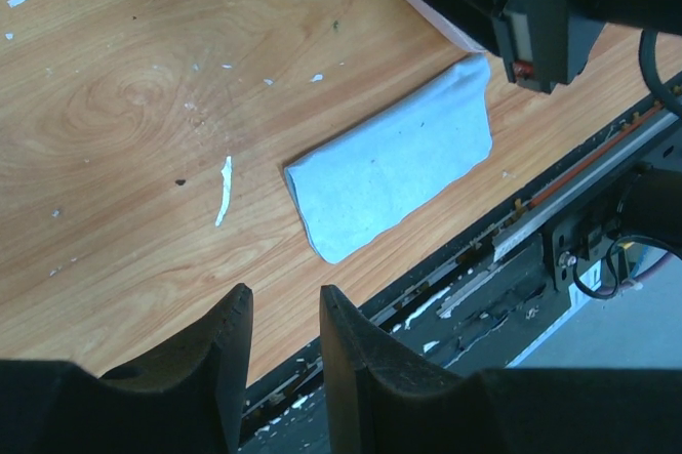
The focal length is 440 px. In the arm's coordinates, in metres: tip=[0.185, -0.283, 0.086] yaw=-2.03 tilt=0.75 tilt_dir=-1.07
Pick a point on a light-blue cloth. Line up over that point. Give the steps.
Light-blue cloth: at (361, 181)
Going straight down, the gripper lands at: (210, 232)
Error right in the picture: about 0.087 m
Error up in the picture: about 0.020 m
Picture right, in the arm's axes = (cos(yaw), sin(yaw)) = (cos(-2.03), sin(-2.03)) = (-0.443, -0.896)
Picture up, in the arm's axes = (-sin(yaw), cos(yaw)) = (0.896, -0.443)
Move = error right * picture right + error up * picture up = 0.087 * (-0.443, -0.896) + 0.020 * (0.896, -0.443) = (-0.021, -0.087) m
Target = tip + move = (0.185, -0.283) + (-0.021, -0.087) = (0.164, -0.370) m
Distance to move = sqrt((-0.021)^2 + (-0.087)^2) = 0.089 m
Lined up before moving (within 0.02 m)? 0.089 >= 0.02, so no
